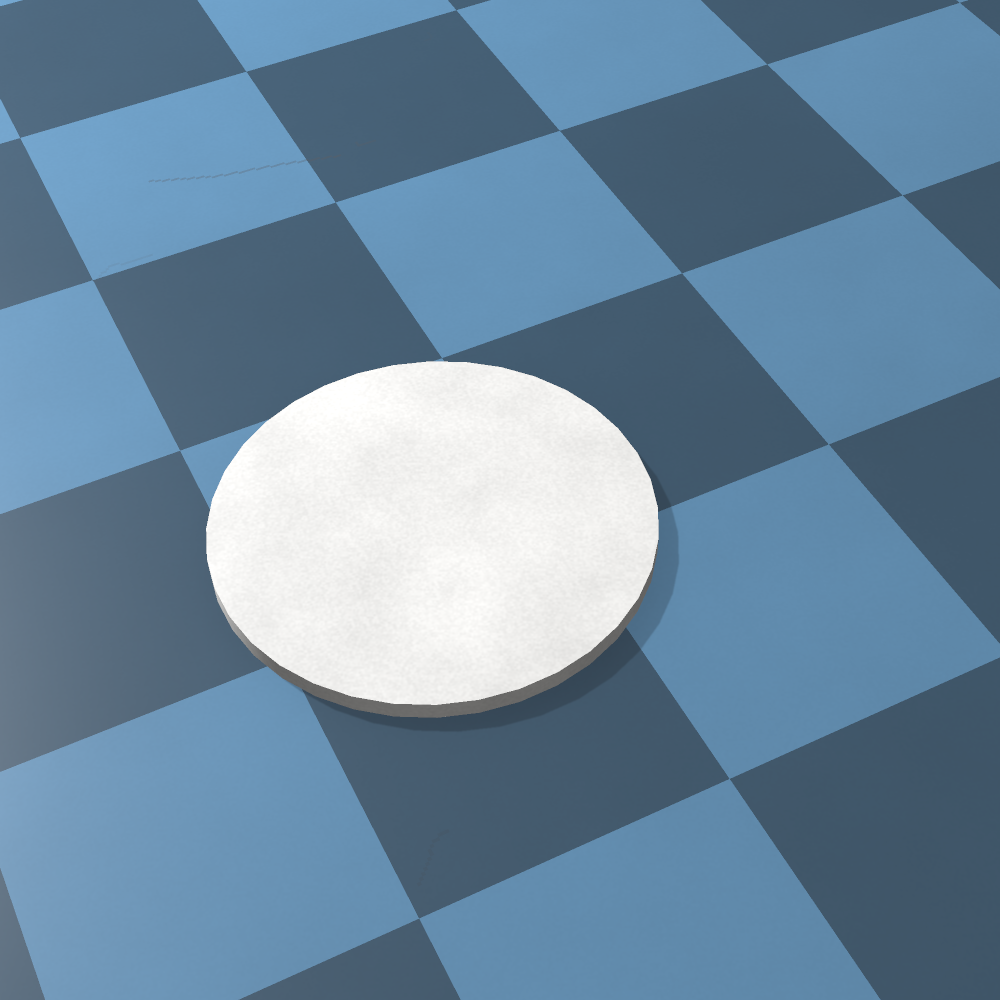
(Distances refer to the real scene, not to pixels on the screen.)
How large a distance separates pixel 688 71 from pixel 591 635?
7.22 inches

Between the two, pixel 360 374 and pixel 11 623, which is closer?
pixel 11 623

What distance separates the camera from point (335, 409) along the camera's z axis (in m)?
0.36

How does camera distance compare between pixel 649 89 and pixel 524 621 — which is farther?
pixel 649 89

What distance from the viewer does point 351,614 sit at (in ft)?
1.06

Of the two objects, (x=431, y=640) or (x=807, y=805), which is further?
(x=431, y=640)

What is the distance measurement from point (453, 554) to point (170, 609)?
54mm

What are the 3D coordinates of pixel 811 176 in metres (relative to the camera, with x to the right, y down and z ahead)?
(0.073, -0.076, 0.413)

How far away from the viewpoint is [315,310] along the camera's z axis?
386mm

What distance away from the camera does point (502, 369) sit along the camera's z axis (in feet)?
1.20

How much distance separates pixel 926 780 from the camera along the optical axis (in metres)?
0.30

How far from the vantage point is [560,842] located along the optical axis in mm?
296

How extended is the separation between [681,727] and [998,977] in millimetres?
67

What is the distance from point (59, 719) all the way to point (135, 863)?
3.4 centimetres

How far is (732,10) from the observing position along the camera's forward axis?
1.509 ft

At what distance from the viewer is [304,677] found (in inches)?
12.41

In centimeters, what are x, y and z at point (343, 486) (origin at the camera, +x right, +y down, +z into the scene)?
(-3.1, -0.3, 34.6)
